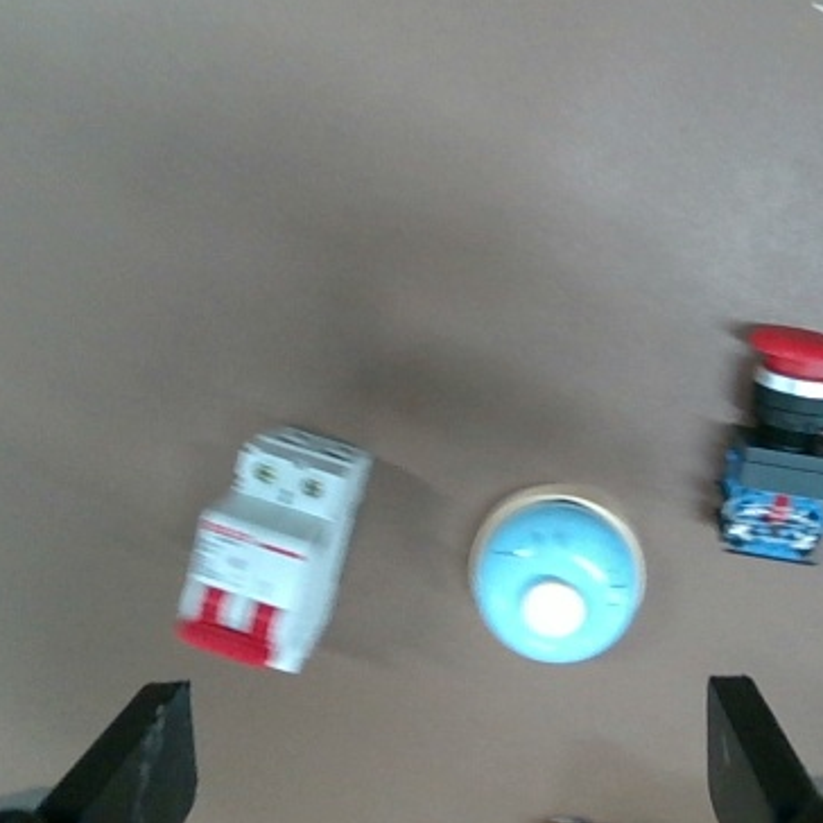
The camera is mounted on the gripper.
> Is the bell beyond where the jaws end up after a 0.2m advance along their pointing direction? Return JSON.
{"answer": false}
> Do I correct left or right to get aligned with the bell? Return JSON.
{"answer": "right"}
